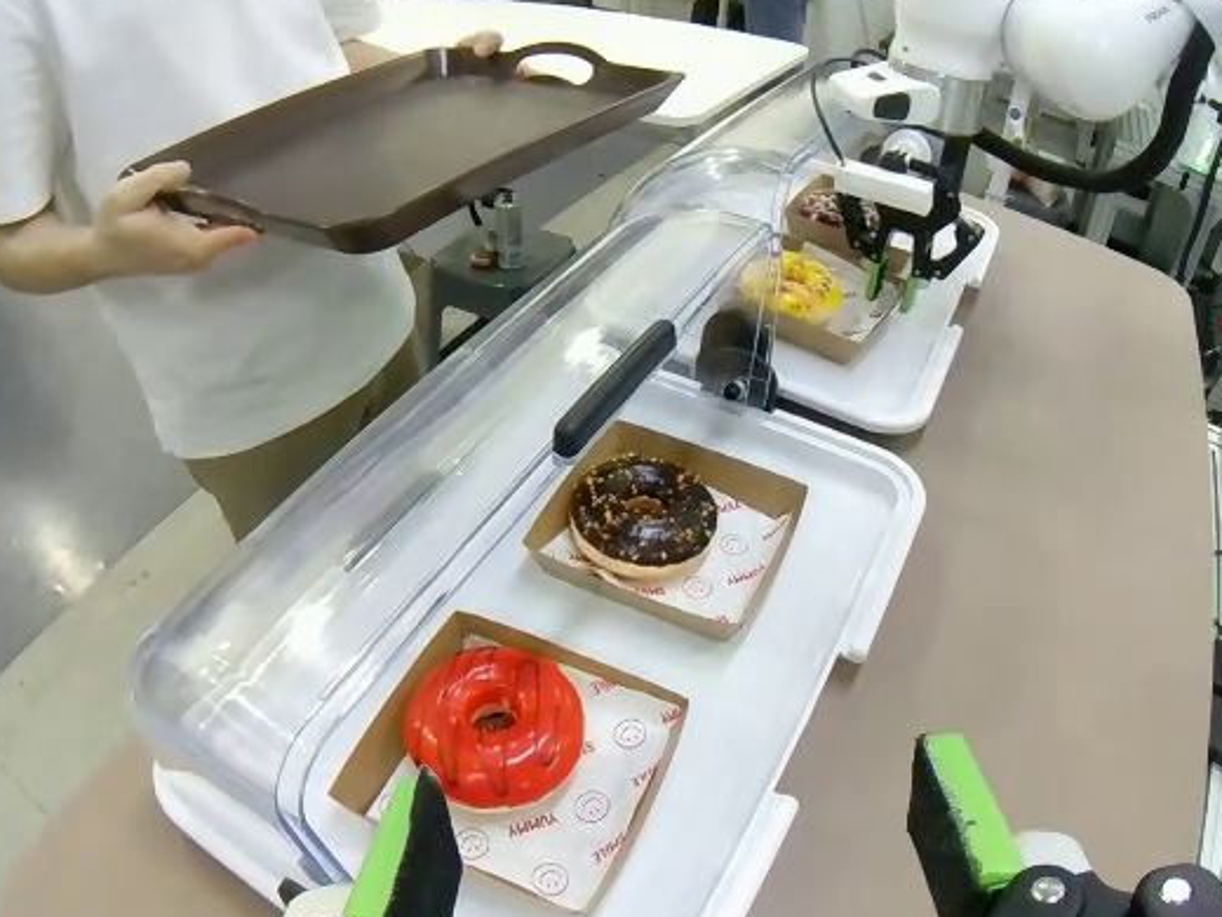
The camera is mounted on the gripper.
the chocolate donut located at [640, 511] width (real) = 0.090 m
closer to camera (the red-glazed donut located at [494, 725] vs the chocolate donut located at [640, 511]) = the red-glazed donut
